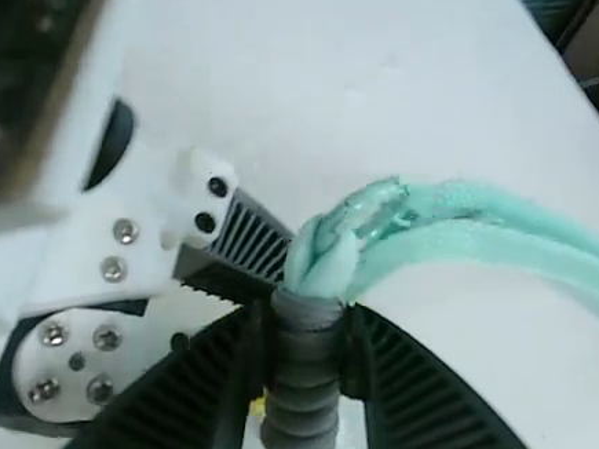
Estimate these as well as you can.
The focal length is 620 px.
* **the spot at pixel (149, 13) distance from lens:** 43.2 centimeters
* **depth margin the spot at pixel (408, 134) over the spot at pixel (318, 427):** 32.1 centimeters
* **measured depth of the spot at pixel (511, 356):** 39.7 centimeters
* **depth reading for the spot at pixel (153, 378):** 10.8 centimeters
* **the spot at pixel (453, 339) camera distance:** 39.0 centimeters
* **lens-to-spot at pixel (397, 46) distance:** 49.4 centimeters
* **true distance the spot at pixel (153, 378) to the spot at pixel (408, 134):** 37.5 centimeters
